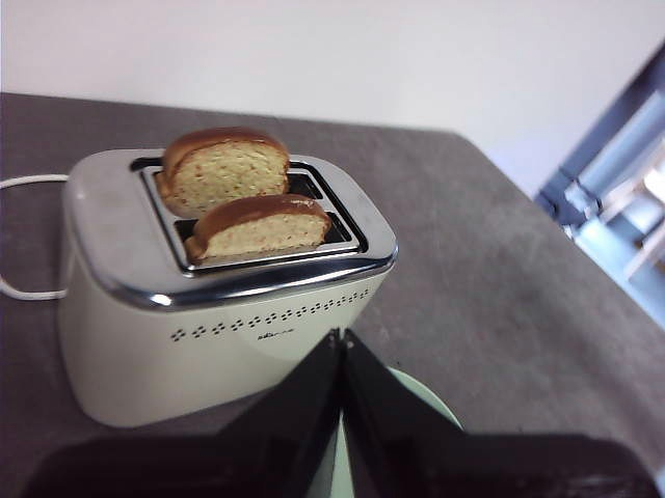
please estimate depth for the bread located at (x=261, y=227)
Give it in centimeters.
32.2

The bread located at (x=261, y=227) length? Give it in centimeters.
9.8

